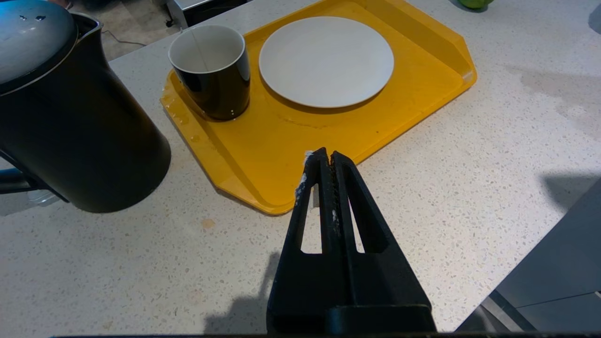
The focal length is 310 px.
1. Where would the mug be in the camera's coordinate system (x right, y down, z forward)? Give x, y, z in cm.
[-12.3, -16.7, 41.1]
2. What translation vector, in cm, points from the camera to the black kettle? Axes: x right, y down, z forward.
[-20.9, -2.7, 29.6]
